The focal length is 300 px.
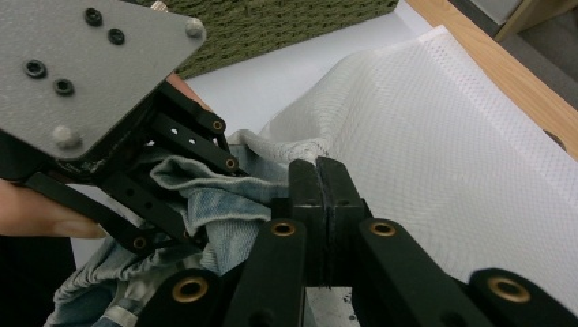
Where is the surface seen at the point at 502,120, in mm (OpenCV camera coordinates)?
(252, -50, 347)

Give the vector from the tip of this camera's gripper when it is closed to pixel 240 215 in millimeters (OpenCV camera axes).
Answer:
(-30, 17, 21)

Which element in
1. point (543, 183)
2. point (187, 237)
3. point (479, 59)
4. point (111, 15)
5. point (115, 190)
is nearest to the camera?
point (111, 15)

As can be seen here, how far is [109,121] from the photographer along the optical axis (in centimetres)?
8.9

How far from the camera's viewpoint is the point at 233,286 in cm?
6.3

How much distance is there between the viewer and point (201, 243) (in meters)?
0.144

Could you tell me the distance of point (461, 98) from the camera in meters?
0.359

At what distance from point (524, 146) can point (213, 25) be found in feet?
1.208

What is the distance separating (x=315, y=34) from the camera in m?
0.391

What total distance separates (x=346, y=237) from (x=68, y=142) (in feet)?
0.273

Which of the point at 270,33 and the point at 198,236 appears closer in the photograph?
the point at 198,236

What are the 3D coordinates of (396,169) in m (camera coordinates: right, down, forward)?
(0.113, 0.007, 0.310)

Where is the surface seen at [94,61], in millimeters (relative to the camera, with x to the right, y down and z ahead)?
(-58, -30, 87)

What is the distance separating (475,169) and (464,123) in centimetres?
6.0

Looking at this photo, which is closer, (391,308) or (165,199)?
(391,308)

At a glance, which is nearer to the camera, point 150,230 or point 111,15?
point 111,15

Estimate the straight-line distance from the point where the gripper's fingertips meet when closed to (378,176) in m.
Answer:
0.211

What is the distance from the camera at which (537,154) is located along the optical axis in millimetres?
328

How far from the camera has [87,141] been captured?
0.287 feet

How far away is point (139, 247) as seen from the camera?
0.405 ft

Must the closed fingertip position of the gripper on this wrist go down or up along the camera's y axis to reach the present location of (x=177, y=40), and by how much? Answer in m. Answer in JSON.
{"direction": "up", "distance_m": 0.047}

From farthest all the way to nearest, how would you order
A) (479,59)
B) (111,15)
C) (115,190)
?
(479,59), (115,190), (111,15)

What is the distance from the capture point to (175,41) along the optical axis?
97 mm

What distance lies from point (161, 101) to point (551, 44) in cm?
179.7

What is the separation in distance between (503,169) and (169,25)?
0.353 metres

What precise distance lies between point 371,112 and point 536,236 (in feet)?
0.664

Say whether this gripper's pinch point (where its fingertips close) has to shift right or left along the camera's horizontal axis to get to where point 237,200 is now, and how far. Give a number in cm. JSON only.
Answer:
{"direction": "left", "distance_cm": 3.3}
